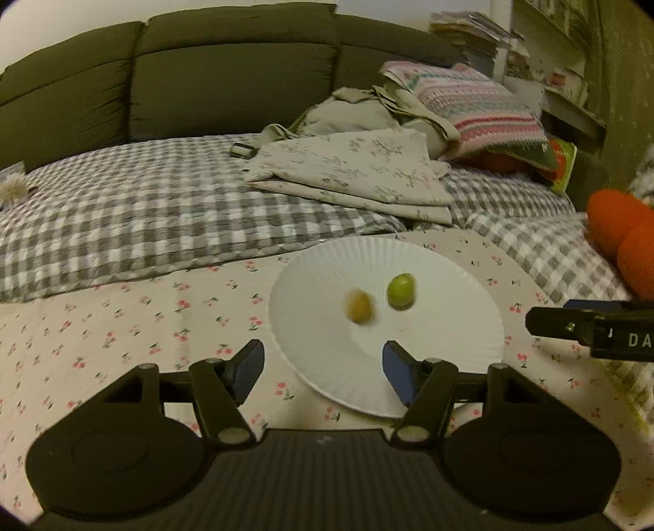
(1) Given point 524,114 and point 581,288, return the one closer to the camera. Answer in JSON.
Solution: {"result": "point 581,288"}
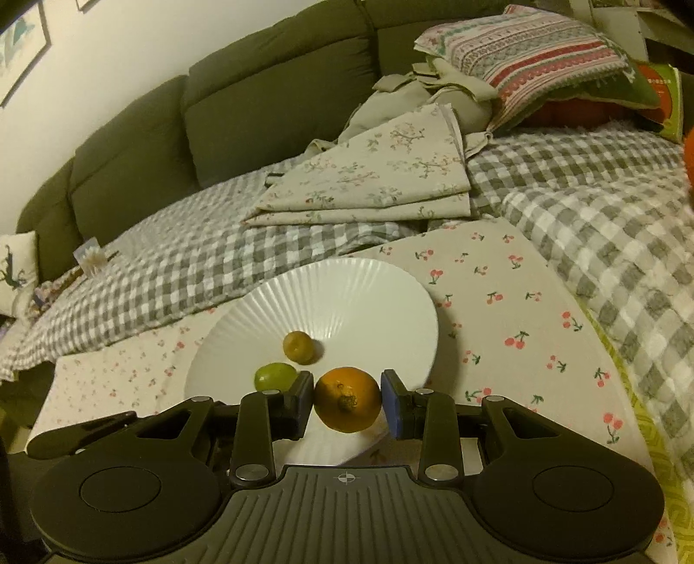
(2) Given point 152,471 and point 109,251, return the one closer to the camera. Answer in JSON.
Solution: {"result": "point 152,471"}
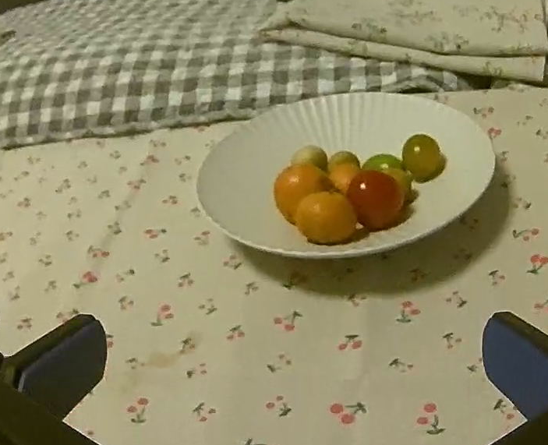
(3) Given point 264,376 and point 42,328, return the one closer to the camera. Answer in JSON.
Solution: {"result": "point 264,376"}
